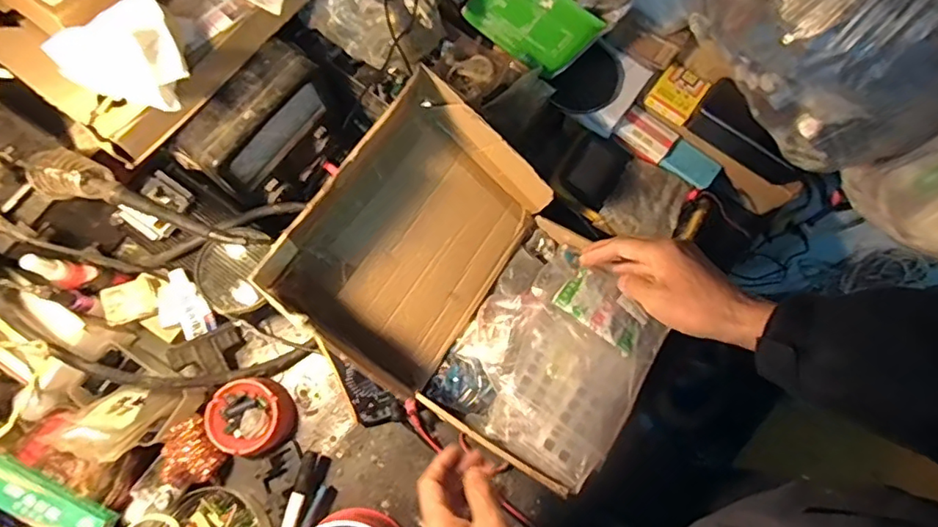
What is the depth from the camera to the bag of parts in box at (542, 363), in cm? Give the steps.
Opposite edges: (611, 276), (490, 452)
True size across the line of sight ≈ 23.1 cm
Apparent size = √((611 − 490)² + (452 − 276)²) = 214 px
Focal length ≈ 560 px
Depth = focal length × true size ÷ apparent size = 560 × 23.1 ÷ 214 = 60.4 cm
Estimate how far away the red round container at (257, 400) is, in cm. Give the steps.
Opposite edges: (203, 417), (297, 417)
True size across the line of sight ≈ 10.7 cm
Apparent size = 297 − 203 = 94 px
Depth = focal length × true size ÷ apparent size = 560 × 10.7 ÷ 94 = 63.7 cm
